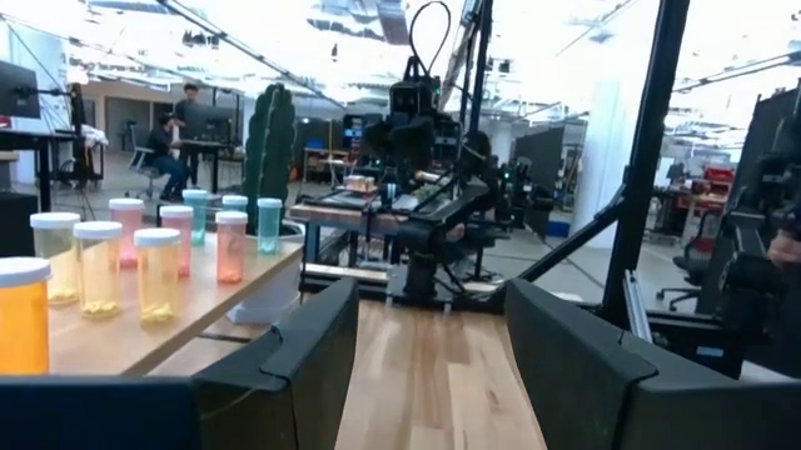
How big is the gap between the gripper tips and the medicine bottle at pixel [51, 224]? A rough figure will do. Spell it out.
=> twelve inches
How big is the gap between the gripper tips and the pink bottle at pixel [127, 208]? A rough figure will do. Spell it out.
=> fourteen inches
